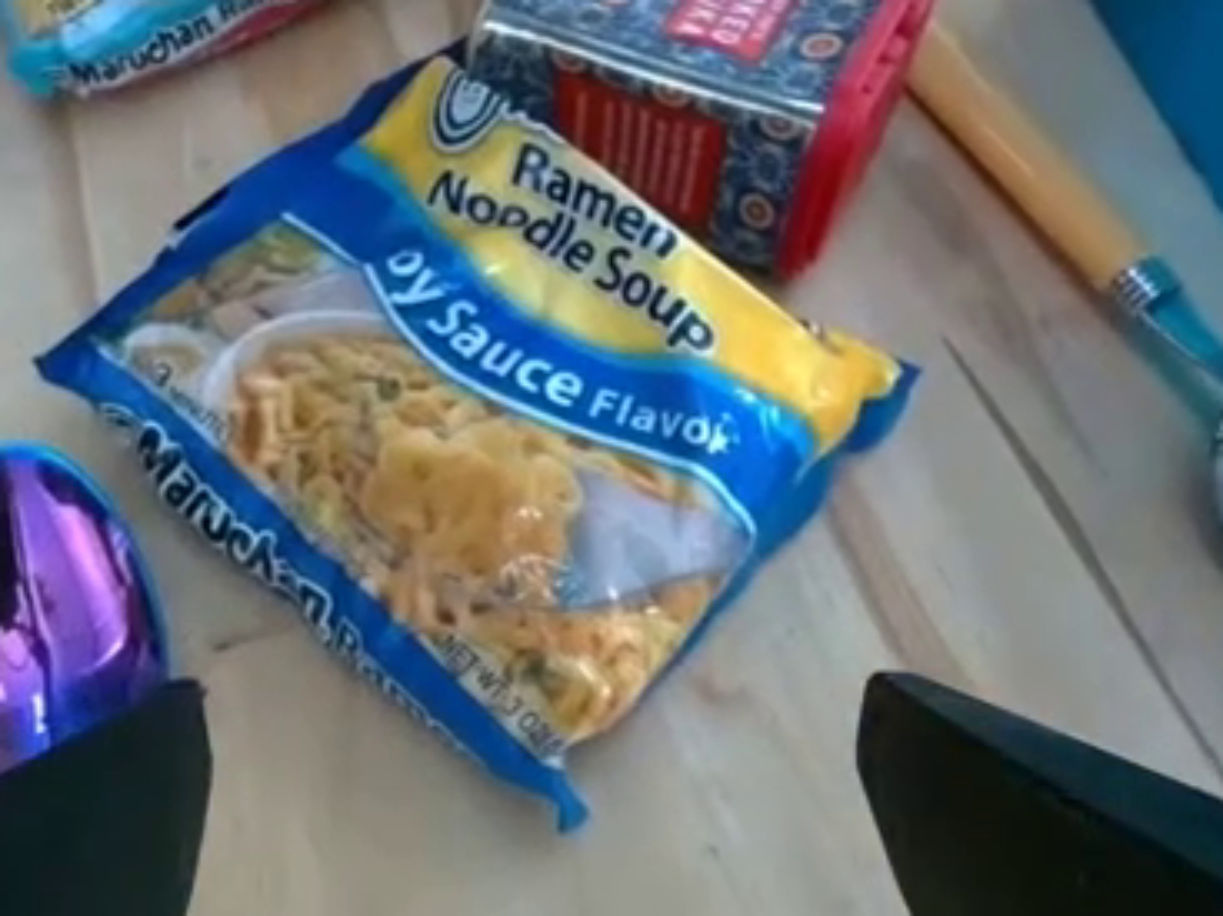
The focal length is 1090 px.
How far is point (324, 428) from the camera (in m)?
0.199
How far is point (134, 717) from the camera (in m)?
0.094
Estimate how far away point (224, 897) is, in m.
0.185
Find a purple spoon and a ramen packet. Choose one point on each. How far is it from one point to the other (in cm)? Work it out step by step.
Purple spoon: pixel (41, 621), depth ≈ 18.4 cm
Ramen packet: pixel (501, 428), depth ≈ 18.7 cm
Offset across the image ≈ 8.5 cm
Depth offset = 18.7 - 18.4 = 0.3 cm
Total distance = √(offset across the image² + depth offset²) = √(8.5² + 0.3²) = 8.5 cm
